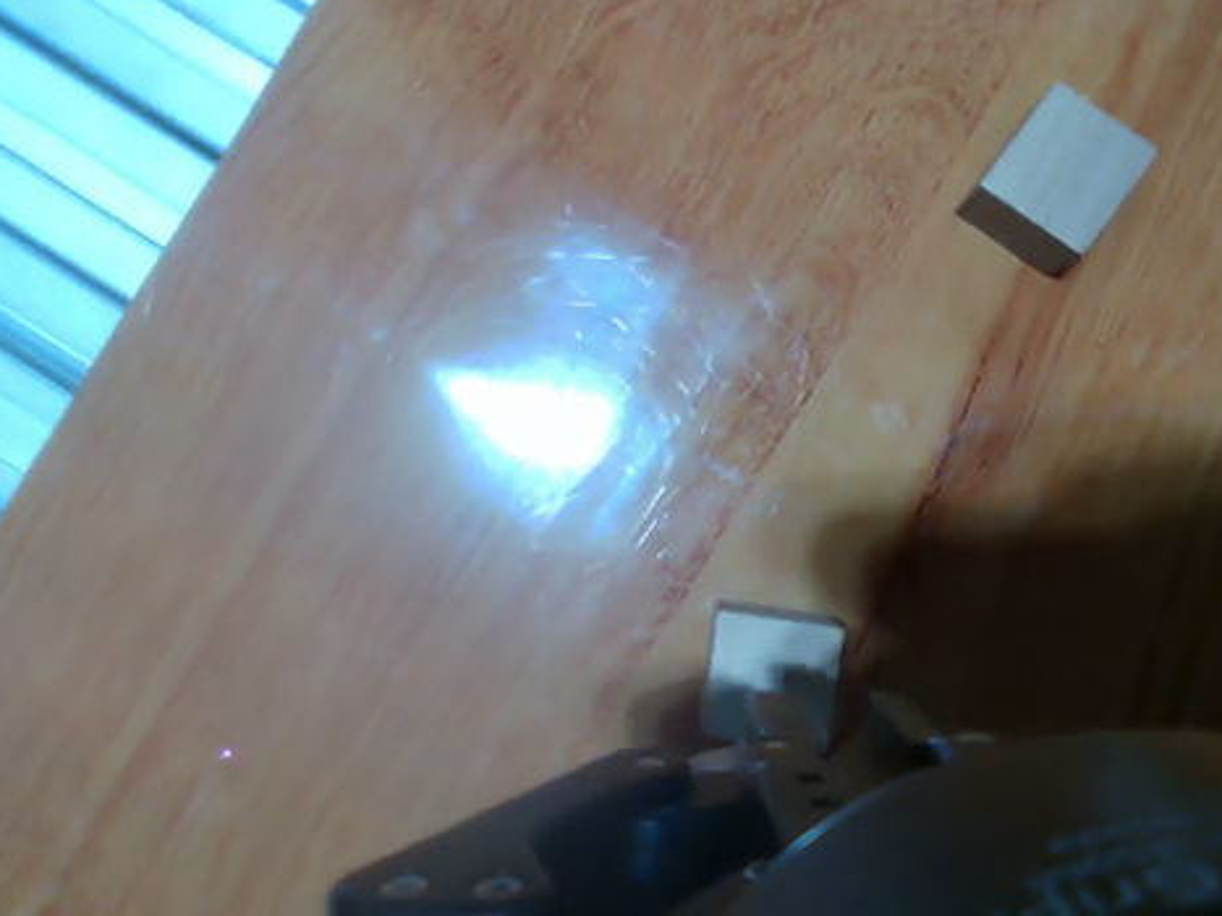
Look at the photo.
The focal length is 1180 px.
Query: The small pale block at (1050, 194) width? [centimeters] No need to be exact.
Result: 3
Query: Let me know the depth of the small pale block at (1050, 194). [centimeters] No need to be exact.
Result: 28
